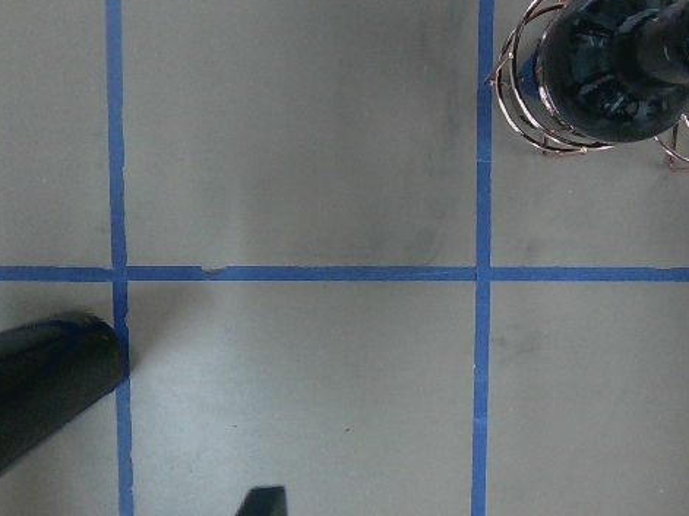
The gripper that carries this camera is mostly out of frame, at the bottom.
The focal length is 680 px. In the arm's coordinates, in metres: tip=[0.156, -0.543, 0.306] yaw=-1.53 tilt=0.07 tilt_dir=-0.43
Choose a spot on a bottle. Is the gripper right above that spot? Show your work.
Bottle: at (619, 65)
Going straight down, the gripper lands at: (445, 317)
Gap right in the picture ~ 0.063 m
Gap up in the picture ~ 0.127 m
Picture right, in the arm's axes = (cos(yaw), sin(yaw)) = (cos(-1.53), sin(-1.53)) = (0.041, -0.999)
Picture up, in the arm's axes = (-sin(yaw), cos(yaw)) = (0.999, 0.041)
Move = gap right * picture right + gap up * picture up = 0.063 * (0.041, -0.999) + 0.127 * (0.999, 0.041) = (0.129, -0.058) m
Goal = tip + move = (0.156, -0.543) + (0.129, -0.058) = (0.285, -0.601) m
Length of the move = sqrt(0.129**2 + (-0.058)**2) = 0.141 m
Lined up (within 0.02 m)? 0.141 >= 0.02, so no
